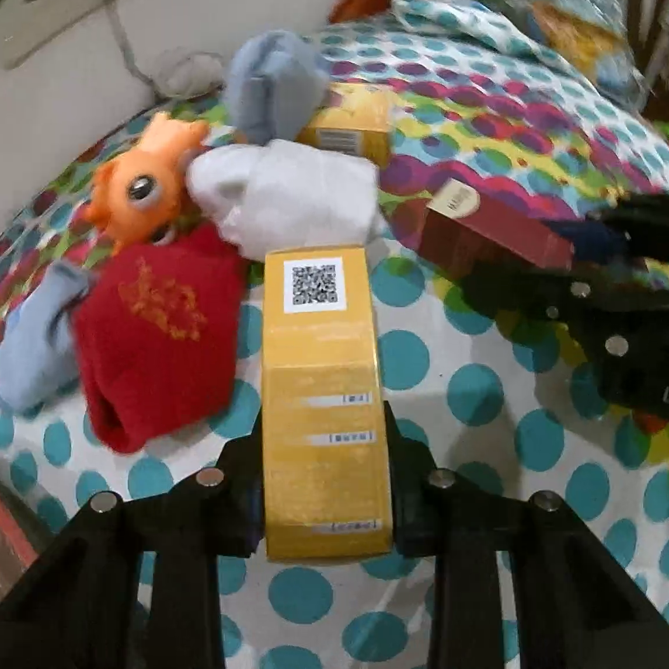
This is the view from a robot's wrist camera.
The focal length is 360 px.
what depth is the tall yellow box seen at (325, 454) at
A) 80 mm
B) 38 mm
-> A)
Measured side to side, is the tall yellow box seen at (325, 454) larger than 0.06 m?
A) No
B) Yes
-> A)
